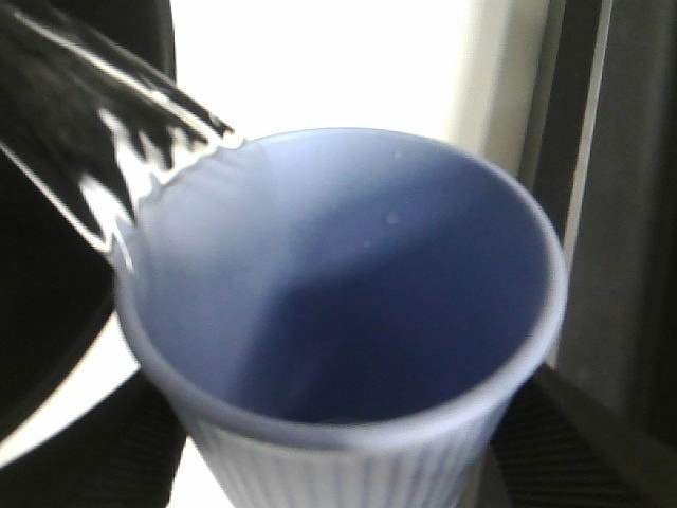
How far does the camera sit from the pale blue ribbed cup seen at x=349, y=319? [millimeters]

145 mm

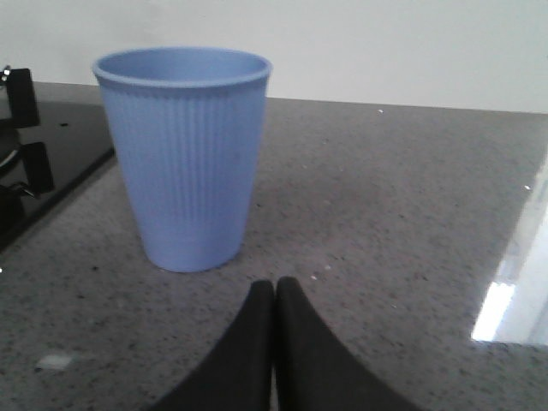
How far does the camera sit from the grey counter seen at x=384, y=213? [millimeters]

301 mm

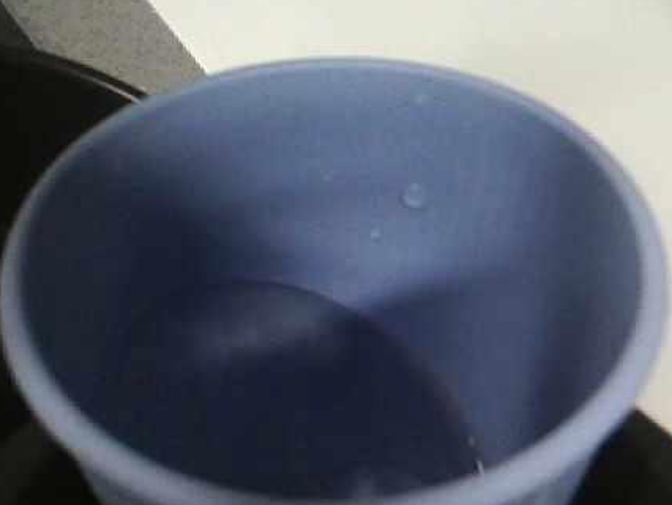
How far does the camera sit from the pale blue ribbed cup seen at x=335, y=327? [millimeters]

145 mm

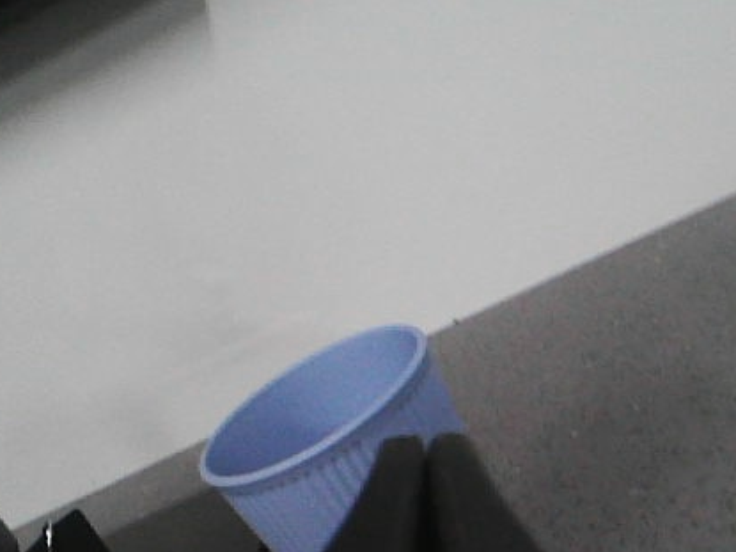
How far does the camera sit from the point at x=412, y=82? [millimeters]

572 mm

